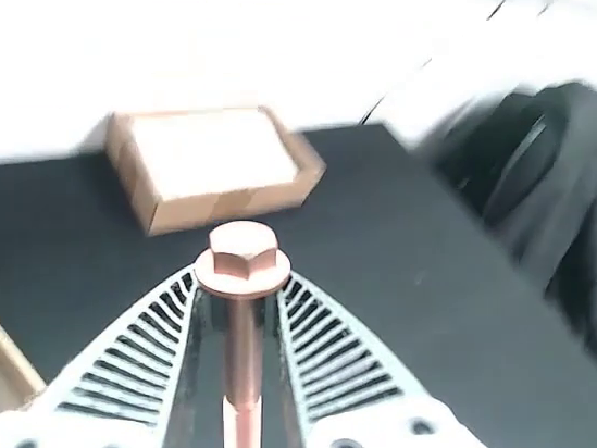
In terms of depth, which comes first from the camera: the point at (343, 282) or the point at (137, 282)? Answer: the point at (137, 282)
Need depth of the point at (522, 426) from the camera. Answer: 55.3 cm
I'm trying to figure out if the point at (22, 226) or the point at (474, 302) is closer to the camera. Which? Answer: the point at (22, 226)
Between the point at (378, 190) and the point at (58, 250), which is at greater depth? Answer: the point at (378, 190)
